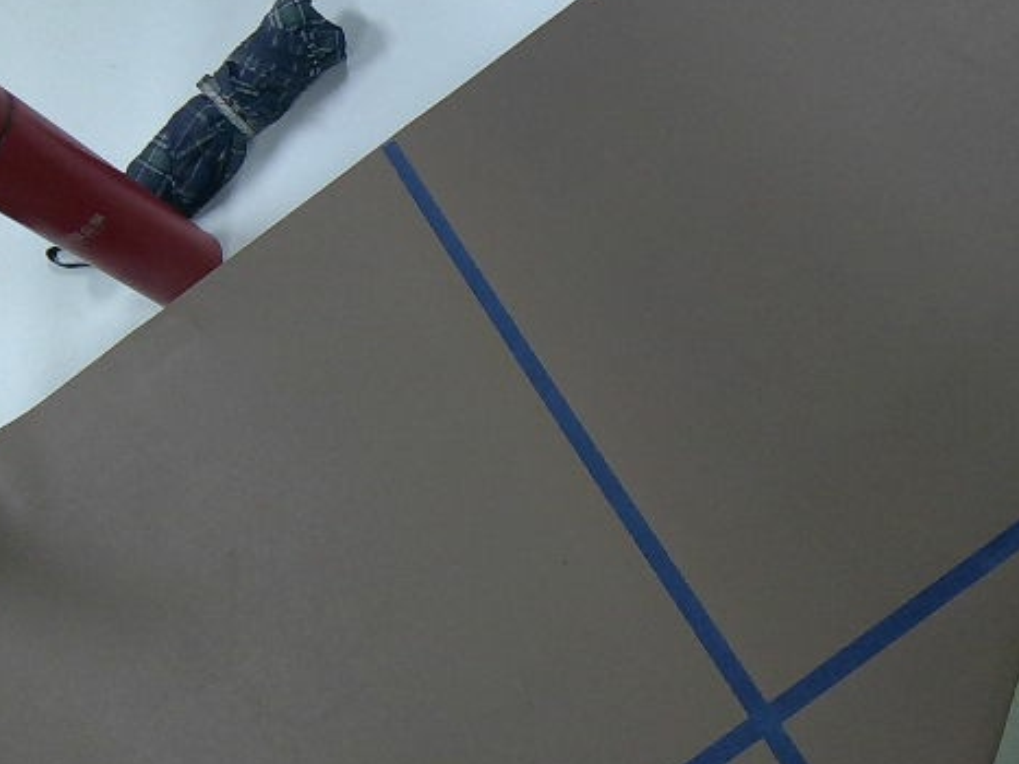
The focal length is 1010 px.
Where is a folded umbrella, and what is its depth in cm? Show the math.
Location: (236, 103)
Edge pixels: (206, 74), (265, 129)
Apparent span = √((265 - 206)² + (129 - 74)²) = 81 px
Real span ≈ 6.3 cm
Depth = focal length × real span / apparent span = 1010 × 6.3 / 81 = 78.6 cm
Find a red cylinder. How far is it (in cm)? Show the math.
Location: (62, 169)
Edge pixels: (32, 230), (88, 150)
Apparent span = √((88 - 32)² + (230 - 150)²) = 98 px
Real span ≈ 6.4 cm
Depth = focal length × real span / apparent span = 1010 × 6.4 / 98 = 66.0 cm
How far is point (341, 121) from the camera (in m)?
0.782
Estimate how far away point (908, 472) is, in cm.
46.5
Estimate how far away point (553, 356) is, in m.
0.538
